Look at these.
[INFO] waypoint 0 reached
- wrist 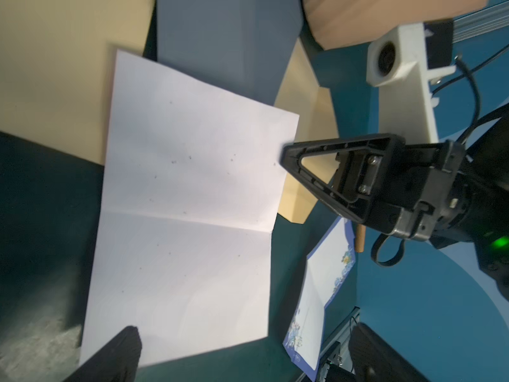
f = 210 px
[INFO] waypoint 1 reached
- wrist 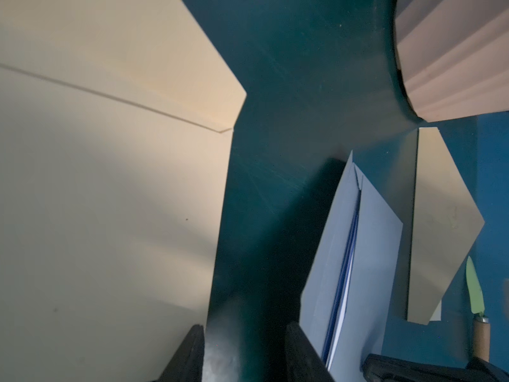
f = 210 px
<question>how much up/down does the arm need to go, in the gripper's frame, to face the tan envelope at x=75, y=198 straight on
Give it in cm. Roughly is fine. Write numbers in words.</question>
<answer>Six centimetres up.</answer>
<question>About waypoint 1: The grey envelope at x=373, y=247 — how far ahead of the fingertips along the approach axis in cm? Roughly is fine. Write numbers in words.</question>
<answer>Eight centimetres.</answer>
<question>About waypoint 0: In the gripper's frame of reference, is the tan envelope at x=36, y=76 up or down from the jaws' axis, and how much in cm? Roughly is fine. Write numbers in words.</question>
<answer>Nine centimetres up.</answer>
